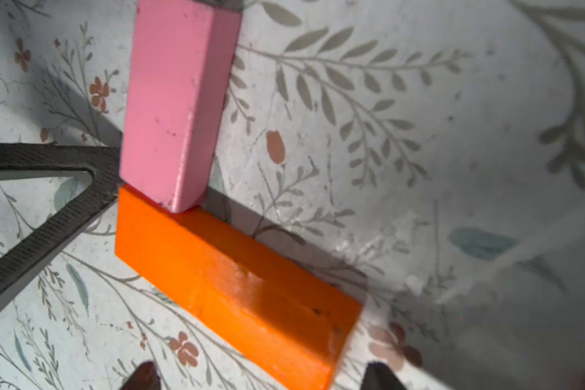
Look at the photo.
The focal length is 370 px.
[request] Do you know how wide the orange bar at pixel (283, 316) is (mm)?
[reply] 31mm
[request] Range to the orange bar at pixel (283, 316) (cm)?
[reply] 10.5cm
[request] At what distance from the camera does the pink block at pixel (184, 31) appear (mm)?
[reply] 103mm
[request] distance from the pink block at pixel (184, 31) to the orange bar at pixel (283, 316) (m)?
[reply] 0.079m
